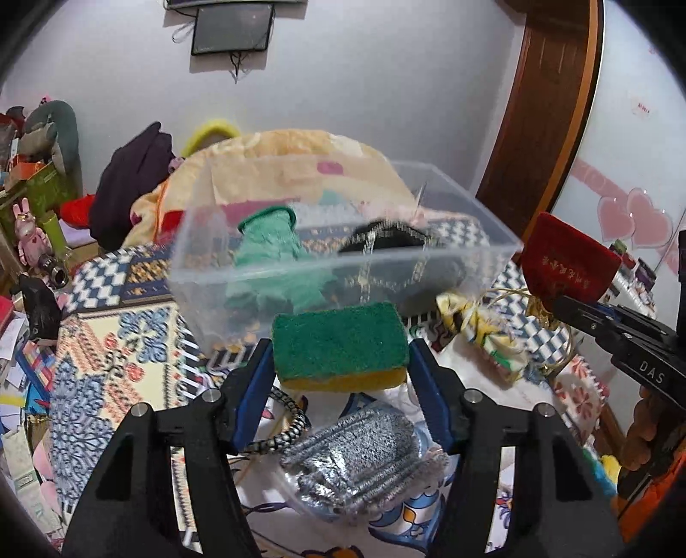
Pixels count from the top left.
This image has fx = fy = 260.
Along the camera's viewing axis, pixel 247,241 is 19.7 cm out.
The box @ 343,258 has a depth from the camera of 13.8 cm.
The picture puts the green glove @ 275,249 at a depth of 19.9 cm.
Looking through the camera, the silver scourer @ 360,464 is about 10.4 cm away.
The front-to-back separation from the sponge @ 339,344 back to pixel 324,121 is 127.3 cm.
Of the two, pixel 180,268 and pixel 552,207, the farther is pixel 552,207.
